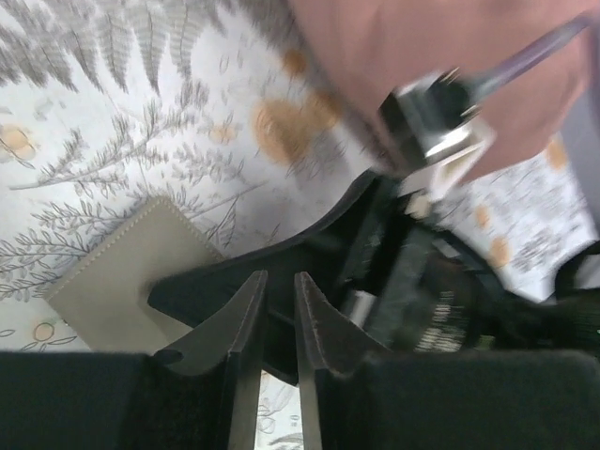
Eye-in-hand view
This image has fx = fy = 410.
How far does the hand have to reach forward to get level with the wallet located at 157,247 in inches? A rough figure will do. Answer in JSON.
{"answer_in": 2}

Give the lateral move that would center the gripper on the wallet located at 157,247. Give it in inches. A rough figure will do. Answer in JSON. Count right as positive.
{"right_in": -3}

